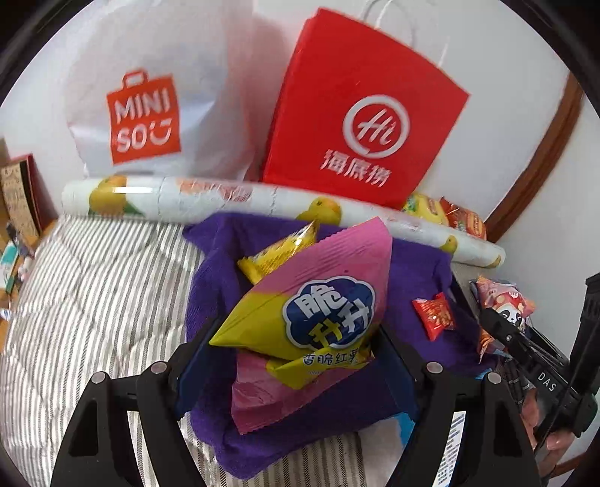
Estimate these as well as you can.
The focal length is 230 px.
Distance of the point at (452, 316) from the lens in centimetres? Reply in plain English.
=> About 25.1 cm.
I need to know which is nearer the camera, the point at (113, 359) or the point at (234, 215). Reply in plain English.
=> The point at (113, 359), it seems.
What's the 3D distance the point at (145, 226) to the point at (134, 145) in centimetres? Reply in plain English.
=> Roughly 9.4 cm in a straight line.
Which is the more faraway one, the point at (134, 145) or the point at (411, 174)? Reply in plain English.
=> the point at (411, 174)
